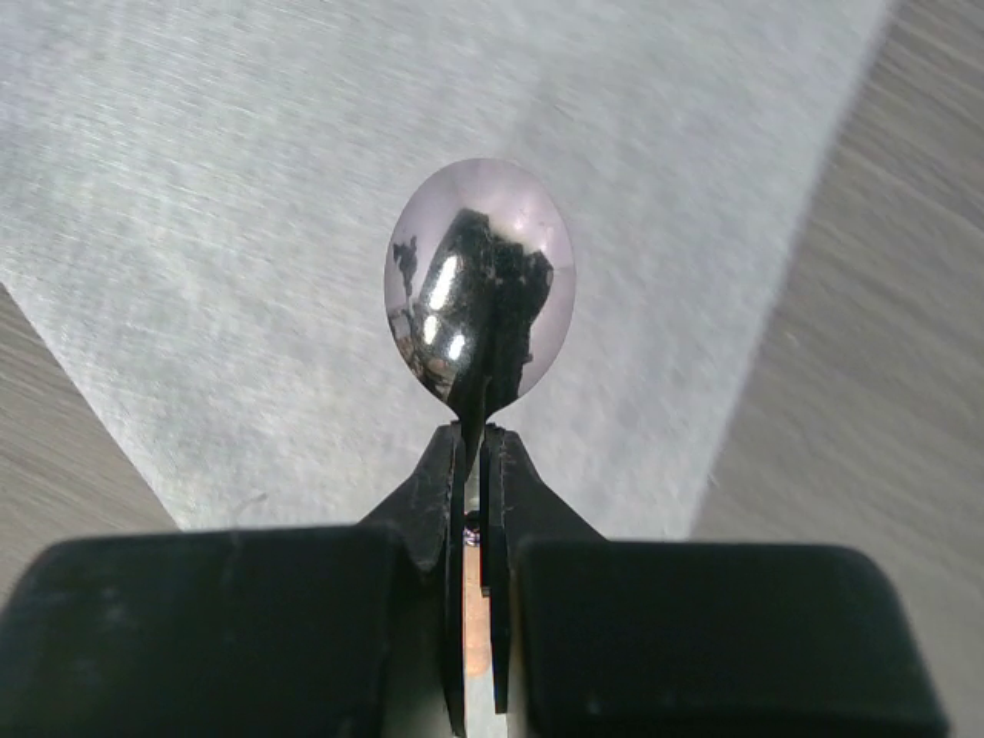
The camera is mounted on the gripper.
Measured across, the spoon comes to 4 cm.
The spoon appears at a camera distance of 12 cm.
